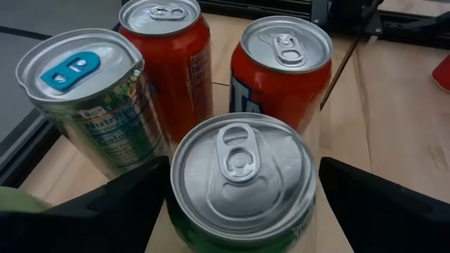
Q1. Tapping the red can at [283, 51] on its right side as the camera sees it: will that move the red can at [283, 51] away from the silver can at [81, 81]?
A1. No

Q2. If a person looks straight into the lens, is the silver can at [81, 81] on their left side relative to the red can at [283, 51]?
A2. No

